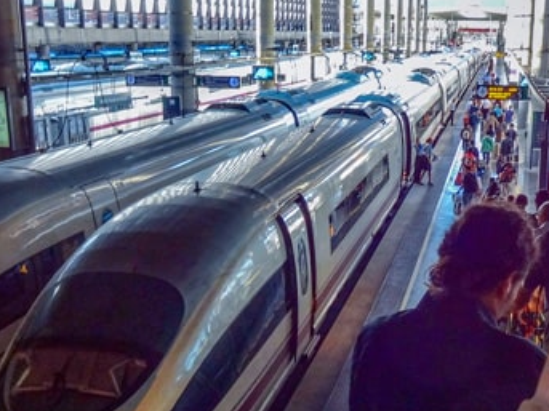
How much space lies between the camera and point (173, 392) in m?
5.91

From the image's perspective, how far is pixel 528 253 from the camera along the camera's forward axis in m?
2.65

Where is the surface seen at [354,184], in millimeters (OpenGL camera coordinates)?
(1173, 292, -12303)

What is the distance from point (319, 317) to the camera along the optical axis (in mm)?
9484

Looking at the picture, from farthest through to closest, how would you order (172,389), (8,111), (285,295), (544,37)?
(544,37)
(8,111)
(285,295)
(172,389)

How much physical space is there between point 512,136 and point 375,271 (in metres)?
11.9

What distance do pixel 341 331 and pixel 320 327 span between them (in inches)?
16.8

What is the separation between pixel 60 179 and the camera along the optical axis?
9.74 meters

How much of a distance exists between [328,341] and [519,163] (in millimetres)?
15909

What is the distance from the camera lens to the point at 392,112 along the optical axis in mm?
19365

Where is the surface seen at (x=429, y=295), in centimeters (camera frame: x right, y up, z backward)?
(48, -27, -254)

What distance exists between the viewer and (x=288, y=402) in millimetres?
8636

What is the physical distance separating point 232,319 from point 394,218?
11.9m

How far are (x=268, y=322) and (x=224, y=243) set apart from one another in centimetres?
87

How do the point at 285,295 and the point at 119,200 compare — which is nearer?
the point at 285,295

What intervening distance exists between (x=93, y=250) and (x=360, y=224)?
6468mm

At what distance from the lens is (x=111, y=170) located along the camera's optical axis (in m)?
10.8

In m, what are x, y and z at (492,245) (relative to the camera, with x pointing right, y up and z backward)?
(0.67, -0.12, -2.54)

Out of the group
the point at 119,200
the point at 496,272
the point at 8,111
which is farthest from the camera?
the point at 8,111

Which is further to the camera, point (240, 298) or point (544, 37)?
point (544, 37)

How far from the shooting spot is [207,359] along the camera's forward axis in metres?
6.30

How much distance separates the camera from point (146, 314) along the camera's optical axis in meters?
6.24

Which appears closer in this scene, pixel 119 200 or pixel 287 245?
pixel 287 245
